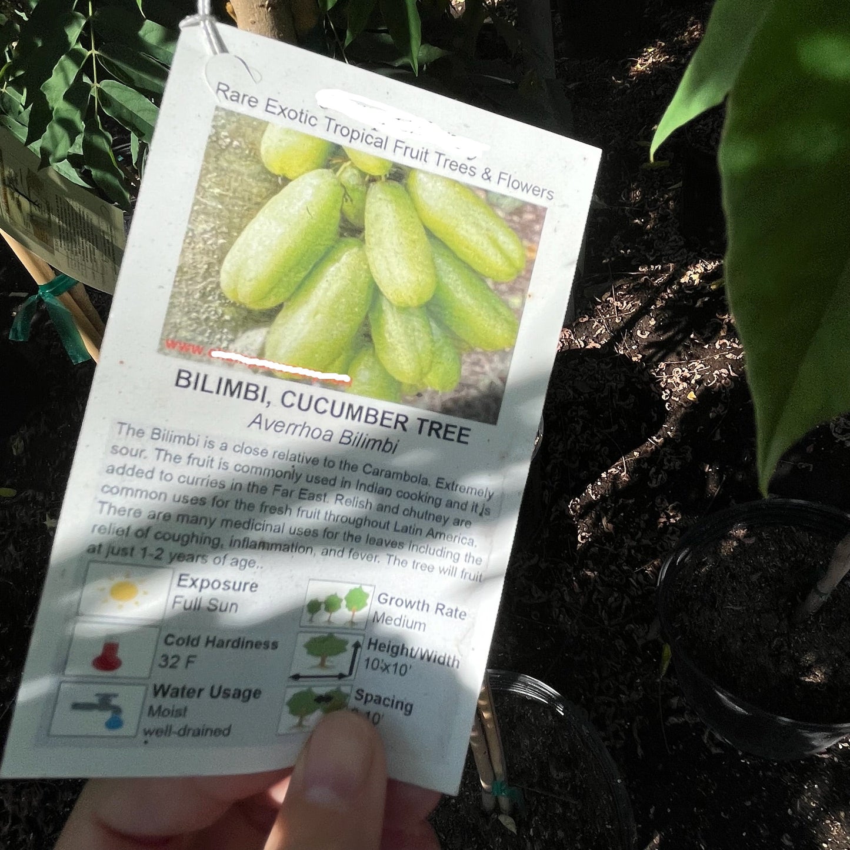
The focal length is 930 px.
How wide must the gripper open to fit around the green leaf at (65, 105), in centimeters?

3 centimeters

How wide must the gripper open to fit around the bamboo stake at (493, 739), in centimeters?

1 centimeter

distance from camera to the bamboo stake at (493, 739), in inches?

31 inches

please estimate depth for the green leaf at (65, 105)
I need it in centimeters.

58 centimeters

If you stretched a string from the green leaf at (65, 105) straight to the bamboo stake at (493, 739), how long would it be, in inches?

23 inches

